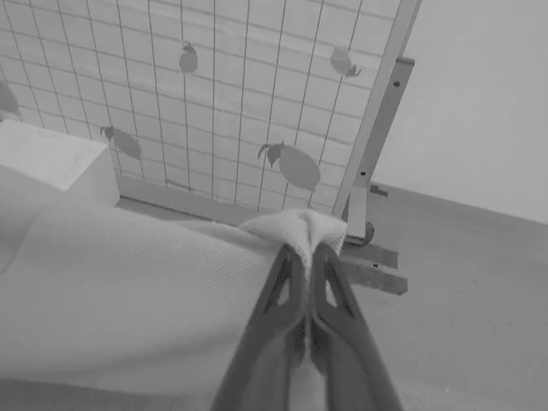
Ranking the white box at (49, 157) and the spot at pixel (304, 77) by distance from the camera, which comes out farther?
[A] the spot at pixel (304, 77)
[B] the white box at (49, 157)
[B] the white box at (49, 157)
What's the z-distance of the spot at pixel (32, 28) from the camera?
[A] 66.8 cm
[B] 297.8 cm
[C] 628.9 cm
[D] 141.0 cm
[A] 66.8 cm
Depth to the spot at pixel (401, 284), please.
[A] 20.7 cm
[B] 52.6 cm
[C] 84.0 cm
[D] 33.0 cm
[C] 84.0 cm
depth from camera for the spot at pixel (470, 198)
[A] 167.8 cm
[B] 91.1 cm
[B] 91.1 cm
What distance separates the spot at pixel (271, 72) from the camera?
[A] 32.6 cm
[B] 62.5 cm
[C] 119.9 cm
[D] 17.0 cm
[B] 62.5 cm
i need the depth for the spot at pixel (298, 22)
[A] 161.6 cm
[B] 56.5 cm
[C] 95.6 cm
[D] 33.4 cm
[B] 56.5 cm
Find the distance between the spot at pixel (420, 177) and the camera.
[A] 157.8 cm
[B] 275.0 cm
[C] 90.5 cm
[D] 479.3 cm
[C] 90.5 cm
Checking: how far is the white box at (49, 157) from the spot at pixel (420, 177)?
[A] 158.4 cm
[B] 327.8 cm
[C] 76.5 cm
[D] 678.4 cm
[C] 76.5 cm
